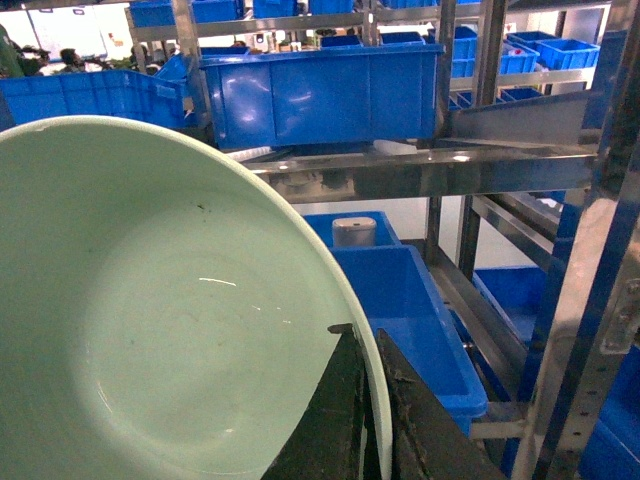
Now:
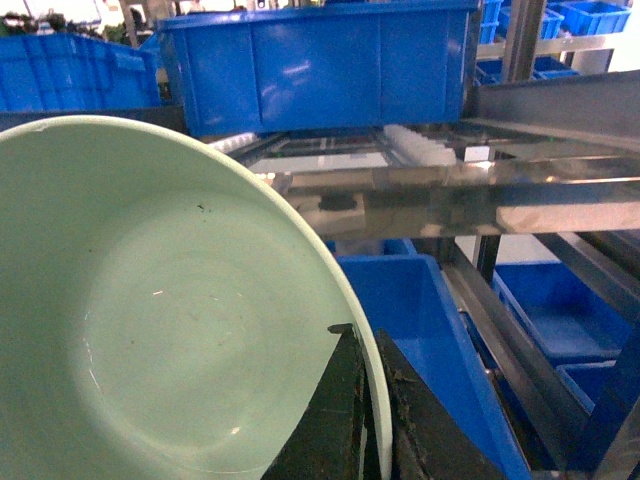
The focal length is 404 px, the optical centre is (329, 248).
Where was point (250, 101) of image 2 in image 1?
[268, 121]
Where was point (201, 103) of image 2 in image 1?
[228, 123]
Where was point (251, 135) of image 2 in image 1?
[267, 148]
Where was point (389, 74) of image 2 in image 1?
[377, 101]
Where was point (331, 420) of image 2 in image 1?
on the gripper
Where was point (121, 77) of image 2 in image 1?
[158, 103]
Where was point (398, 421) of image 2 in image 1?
on the gripper
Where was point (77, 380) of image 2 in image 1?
moved
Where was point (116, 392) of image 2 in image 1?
moved
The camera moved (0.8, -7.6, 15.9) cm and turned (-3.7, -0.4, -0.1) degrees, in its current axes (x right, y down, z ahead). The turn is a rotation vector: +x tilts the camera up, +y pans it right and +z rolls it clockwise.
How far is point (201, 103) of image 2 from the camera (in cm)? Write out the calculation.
Match in image 1: (228, 123)
Lens distortion: small
With the camera's turn undone = (228, 123) rotated by (3.7, 0.4, 0.1) degrees = (229, 94)
Parallax in x = 229 - 201 = 28 px
Pixels from centre = 229 - 329 = -100 px
Depth = (focal length × move right - pixels from centre × move ahead) / parallax = (404 × 0.8 - (-100) × 15.9) / 28 = (323.2 - (-1590)) / 28 = 1913.2 / 28 = 68.3 cm
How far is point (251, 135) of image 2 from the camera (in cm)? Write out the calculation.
Match in image 1: (267, 148)
Lens distortion: small
With the camera's turn undone = (267, 148) rotated by (3.7, 0.4, 0.1) degrees = (269, 120)
Parallax in x = 269 - 251 = 18 px
Pixels from centre = 269 - 329 = -60 px
Depth = (focal length × move right - pixels from centre × move ahead) / parallax = (404 × 0.8 - (-60) × 15.9) / 18 = (323.2 - (-954)) / 18 = 1277.2 / 18 = 71.0 cm
